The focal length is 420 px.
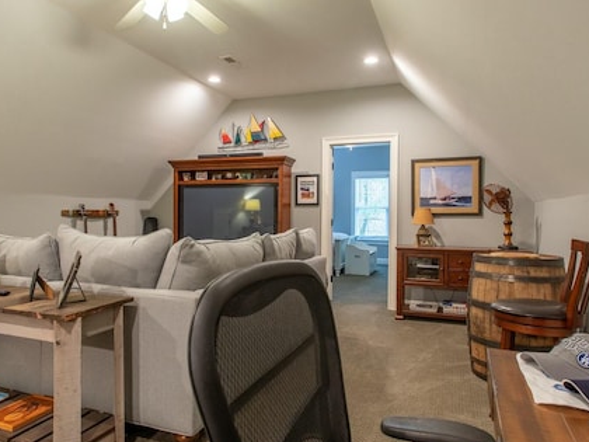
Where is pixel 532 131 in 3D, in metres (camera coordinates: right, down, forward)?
(1.30, -0.49, 2.38)

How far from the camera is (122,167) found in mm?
4980

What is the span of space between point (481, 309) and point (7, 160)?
4.07 metres

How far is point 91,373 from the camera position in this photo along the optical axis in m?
1.92

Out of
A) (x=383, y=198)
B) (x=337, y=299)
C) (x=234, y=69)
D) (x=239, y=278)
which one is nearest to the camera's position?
(x=239, y=278)

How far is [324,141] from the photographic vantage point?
5.12m

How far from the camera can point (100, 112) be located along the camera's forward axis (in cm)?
404

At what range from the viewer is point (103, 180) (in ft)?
16.1

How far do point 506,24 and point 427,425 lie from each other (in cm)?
143

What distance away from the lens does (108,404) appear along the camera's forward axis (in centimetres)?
190

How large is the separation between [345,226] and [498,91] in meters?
6.59

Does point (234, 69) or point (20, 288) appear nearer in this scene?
point (20, 288)

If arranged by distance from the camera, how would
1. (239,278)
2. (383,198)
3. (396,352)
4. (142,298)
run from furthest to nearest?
(383,198), (396,352), (142,298), (239,278)

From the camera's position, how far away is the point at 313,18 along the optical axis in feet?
10.5

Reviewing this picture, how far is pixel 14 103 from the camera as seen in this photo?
3281mm

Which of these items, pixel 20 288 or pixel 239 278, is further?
pixel 20 288

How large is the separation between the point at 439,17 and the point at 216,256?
1573 millimetres

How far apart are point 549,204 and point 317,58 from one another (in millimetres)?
2428

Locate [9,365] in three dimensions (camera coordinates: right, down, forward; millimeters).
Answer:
(-1486, 751, 2106)

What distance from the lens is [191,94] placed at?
480 cm

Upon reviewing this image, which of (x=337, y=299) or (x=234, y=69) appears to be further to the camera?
(x=337, y=299)

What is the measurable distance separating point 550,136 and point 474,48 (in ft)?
2.09

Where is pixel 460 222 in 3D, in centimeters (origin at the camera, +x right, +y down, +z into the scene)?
(179, 1, 465)
